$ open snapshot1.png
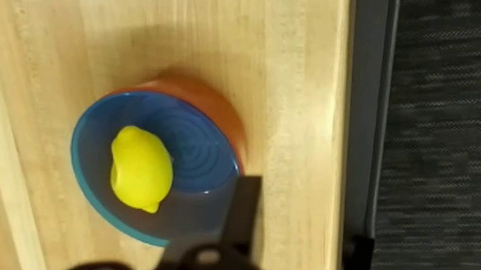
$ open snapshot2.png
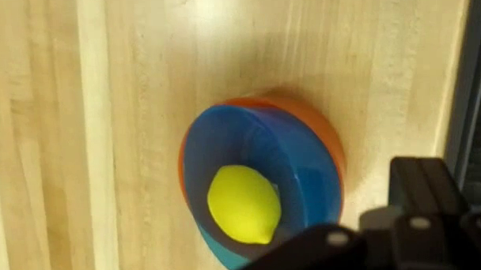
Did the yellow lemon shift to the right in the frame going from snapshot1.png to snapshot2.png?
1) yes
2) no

1)

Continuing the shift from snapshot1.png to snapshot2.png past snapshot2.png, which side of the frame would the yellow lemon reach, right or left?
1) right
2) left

1)

